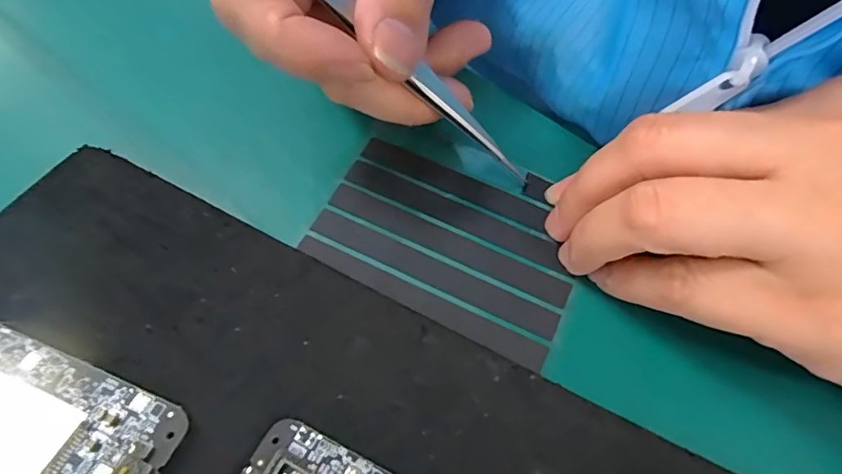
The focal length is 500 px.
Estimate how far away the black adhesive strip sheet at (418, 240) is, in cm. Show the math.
Edges: (338, 185), (567, 303)
True span ≈ 9.3 cm
Span in pixels = √((567 - 338)² + (303 - 185)²) = 258 px
Distance from the camera = focal length · true span / span in pixels = 500 · 9.3 / 258 = 18.0 cm
